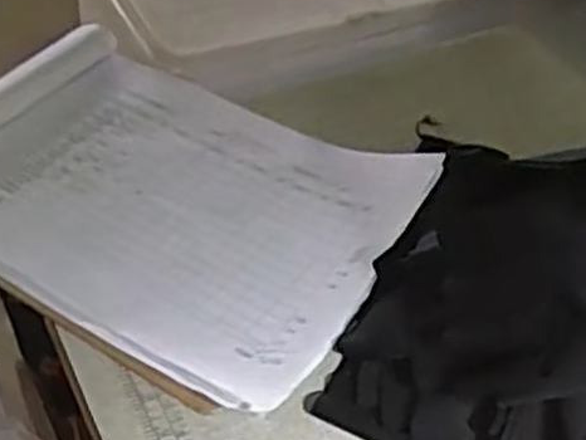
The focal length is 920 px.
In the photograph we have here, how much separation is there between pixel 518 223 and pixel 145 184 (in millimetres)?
283

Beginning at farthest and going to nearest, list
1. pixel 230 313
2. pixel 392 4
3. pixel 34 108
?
pixel 392 4 → pixel 34 108 → pixel 230 313

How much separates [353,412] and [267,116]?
0.282 metres

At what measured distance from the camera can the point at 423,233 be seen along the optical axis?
539 millimetres

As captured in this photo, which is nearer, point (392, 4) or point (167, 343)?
point (167, 343)

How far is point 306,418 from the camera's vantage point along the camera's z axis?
1.629ft

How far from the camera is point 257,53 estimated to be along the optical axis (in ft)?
2.466

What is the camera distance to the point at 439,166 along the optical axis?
22.92 inches

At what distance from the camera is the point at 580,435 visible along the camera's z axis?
1.345 ft

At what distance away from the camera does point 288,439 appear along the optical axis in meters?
0.488

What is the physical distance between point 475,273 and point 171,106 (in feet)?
1.045

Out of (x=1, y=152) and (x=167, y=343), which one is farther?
(x=1, y=152)

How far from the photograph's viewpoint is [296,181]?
63.7 centimetres

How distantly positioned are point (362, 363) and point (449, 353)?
6.3 cm

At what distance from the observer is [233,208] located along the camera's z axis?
61.9 centimetres

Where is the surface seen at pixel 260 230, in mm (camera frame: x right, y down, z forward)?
(-21, 7, 604)

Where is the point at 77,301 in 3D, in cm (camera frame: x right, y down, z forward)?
(-13.1, 4.9, 55.7)

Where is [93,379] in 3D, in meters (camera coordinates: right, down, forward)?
(-0.112, 0.090, 0.517)

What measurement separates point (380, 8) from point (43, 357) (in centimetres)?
43.4

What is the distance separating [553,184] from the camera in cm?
46.3

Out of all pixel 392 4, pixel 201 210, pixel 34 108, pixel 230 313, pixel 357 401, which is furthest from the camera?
pixel 392 4

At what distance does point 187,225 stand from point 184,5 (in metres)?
0.248

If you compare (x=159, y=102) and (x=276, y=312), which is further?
(x=159, y=102)
